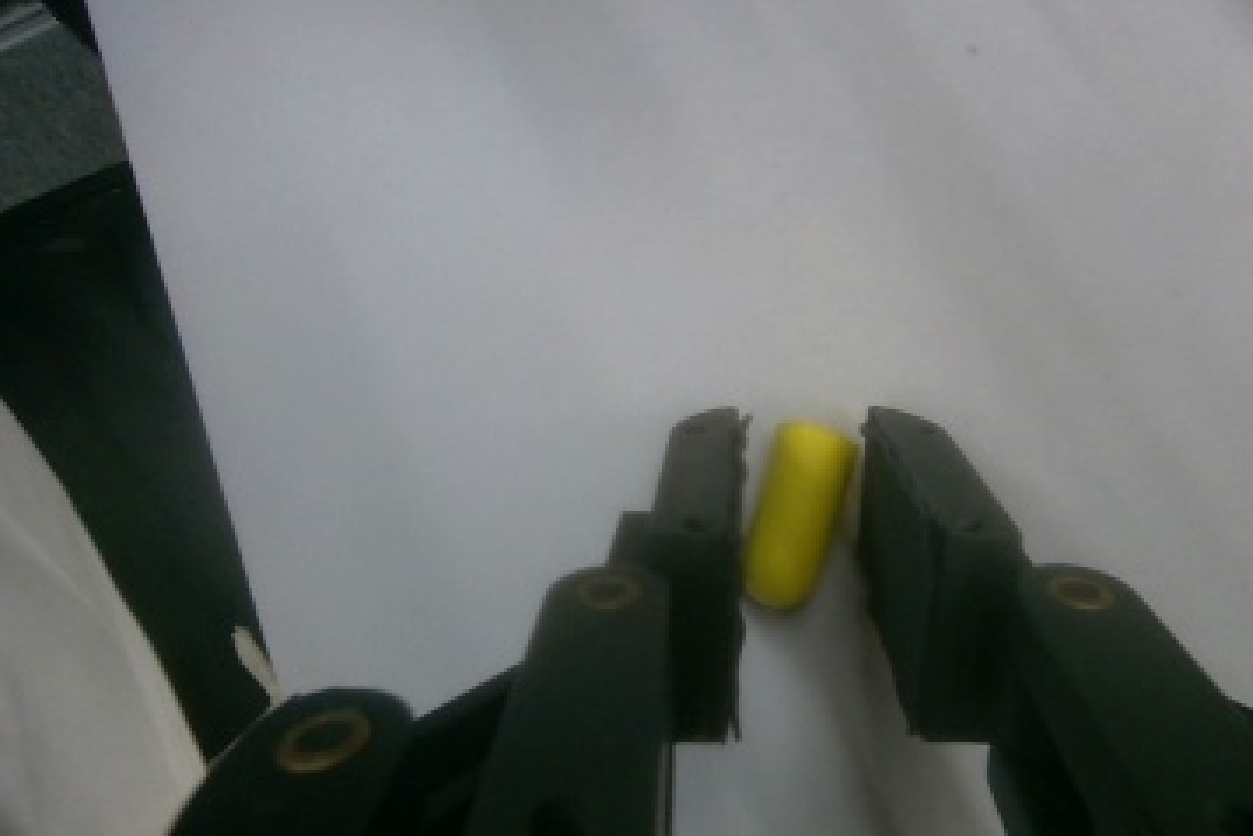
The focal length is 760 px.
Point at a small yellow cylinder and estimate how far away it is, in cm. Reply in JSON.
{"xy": [799, 512], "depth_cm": 10.0}
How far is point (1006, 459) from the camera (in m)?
0.12
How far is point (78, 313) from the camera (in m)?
0.21
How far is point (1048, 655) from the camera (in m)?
0.06
